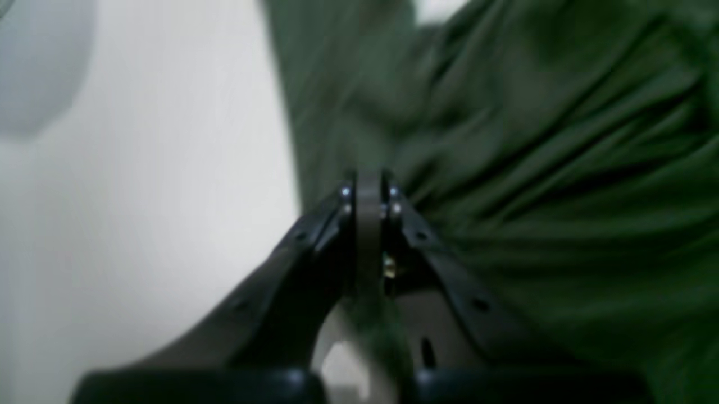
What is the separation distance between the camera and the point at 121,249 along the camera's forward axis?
19.4 centimetres

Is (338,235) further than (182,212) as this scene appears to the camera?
No

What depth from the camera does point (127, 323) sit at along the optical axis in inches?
7.13

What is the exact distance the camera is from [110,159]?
0.209 metres

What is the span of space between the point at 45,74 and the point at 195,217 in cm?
17.7

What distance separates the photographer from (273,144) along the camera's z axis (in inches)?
7.88

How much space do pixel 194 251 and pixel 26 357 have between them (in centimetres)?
12.0

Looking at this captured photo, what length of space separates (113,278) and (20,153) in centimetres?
12.7

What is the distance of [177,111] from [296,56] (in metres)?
0.092

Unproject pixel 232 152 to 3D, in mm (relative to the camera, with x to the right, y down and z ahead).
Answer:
(-88, -35, 202)

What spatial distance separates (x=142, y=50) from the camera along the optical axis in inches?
8.83

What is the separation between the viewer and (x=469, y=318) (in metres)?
0.060

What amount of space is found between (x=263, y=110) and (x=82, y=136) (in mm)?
134

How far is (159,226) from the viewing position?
19.5 centimetres

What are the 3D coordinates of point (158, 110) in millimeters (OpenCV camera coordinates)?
(-146, -67, 214)

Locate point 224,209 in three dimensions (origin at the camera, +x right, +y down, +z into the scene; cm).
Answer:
(-9.0, 0.2, 19.4)

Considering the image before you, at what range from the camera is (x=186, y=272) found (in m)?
0.187

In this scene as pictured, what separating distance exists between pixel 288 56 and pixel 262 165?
0.079 meters

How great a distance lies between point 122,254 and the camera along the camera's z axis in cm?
19.3

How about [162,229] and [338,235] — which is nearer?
[338,235]

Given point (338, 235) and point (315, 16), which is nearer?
point (338, 235)
